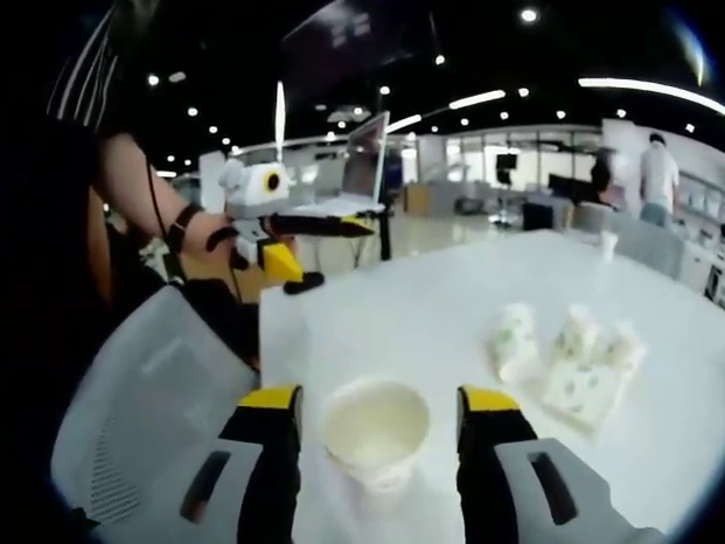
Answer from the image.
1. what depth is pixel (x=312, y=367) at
Approximately 12.3 in.
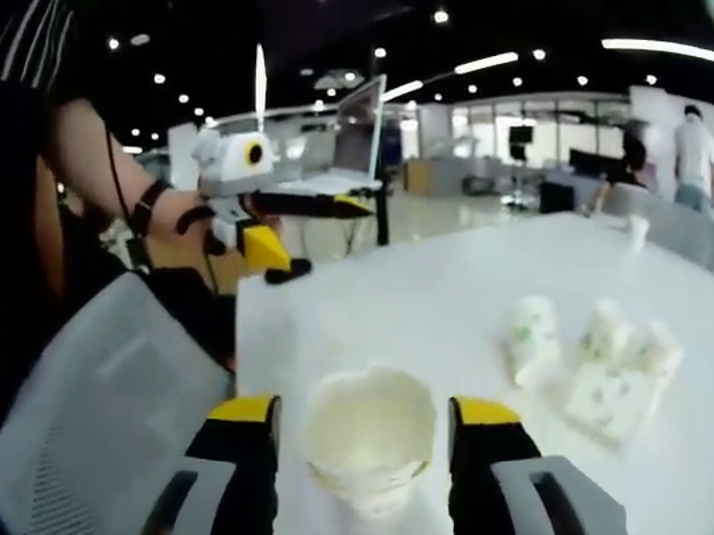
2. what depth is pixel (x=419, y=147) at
Approximately 216.3 in.
